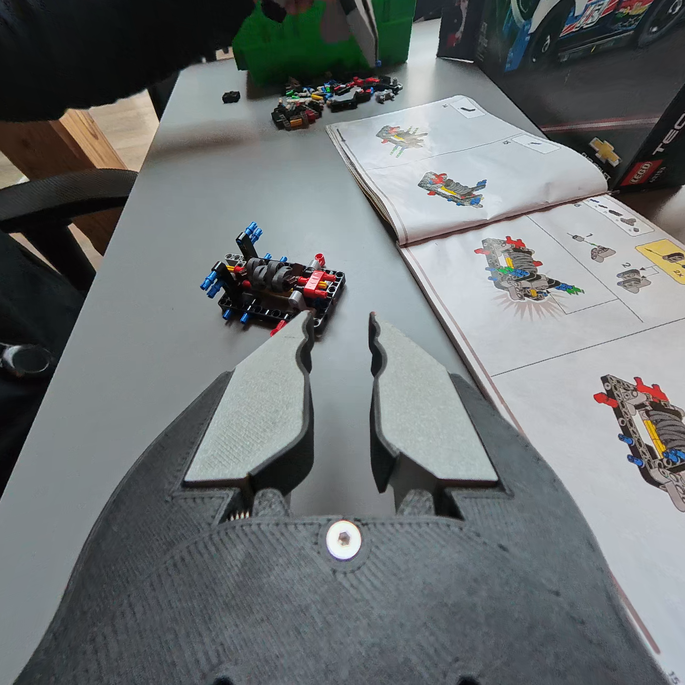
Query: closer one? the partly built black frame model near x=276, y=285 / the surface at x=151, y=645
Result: The surface at x=151, y=645.
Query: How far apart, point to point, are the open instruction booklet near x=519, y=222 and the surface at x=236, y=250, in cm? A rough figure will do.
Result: Around 25 cm.
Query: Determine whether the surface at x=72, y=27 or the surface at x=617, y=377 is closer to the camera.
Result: The surface at x=617, y=377.
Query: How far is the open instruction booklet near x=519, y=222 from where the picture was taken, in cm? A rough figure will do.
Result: Around 24 cm.
